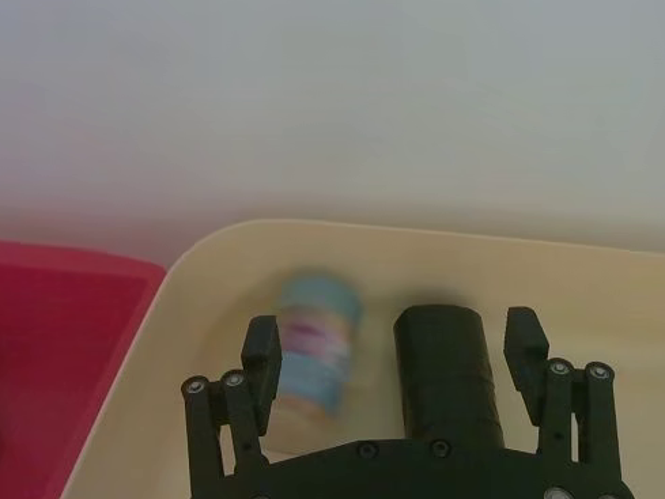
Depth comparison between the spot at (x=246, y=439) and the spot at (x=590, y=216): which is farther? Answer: spot at (x=590, y=216)
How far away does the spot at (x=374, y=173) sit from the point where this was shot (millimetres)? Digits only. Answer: 279
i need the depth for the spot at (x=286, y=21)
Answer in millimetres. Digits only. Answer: 220
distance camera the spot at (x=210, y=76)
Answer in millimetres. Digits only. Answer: 248
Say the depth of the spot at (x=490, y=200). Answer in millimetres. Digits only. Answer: 280
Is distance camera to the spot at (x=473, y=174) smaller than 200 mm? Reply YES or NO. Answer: NO.
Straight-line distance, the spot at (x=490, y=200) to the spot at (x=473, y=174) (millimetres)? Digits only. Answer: 21
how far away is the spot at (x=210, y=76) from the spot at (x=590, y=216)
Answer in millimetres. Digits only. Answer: 210
